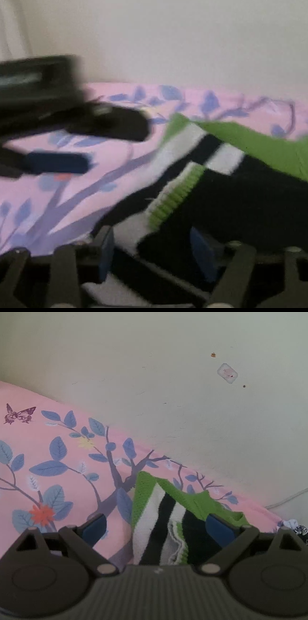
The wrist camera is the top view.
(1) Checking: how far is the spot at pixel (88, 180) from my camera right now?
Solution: 0.271 meters
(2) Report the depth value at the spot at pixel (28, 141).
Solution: 0.397 meters
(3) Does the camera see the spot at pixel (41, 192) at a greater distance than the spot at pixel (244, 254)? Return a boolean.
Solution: true
